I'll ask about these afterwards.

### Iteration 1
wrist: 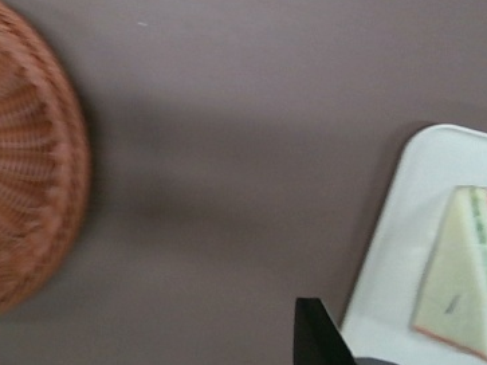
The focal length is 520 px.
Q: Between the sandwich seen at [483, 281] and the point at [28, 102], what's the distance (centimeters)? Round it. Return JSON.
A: {"result_cm": 39}

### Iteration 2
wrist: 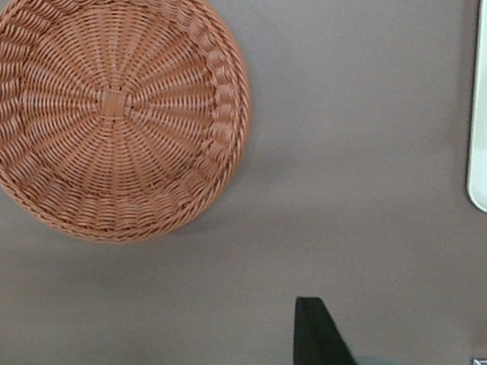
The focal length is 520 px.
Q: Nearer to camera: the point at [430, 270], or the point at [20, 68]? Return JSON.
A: {"result": "point at [20, 68]"}
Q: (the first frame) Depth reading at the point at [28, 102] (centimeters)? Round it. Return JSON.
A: {"result_cm": 41}
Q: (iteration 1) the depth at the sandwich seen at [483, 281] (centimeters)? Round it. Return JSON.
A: {"result_cm": 42}
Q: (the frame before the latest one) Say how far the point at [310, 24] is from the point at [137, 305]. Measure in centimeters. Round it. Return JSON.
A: {"result_cm": 29}
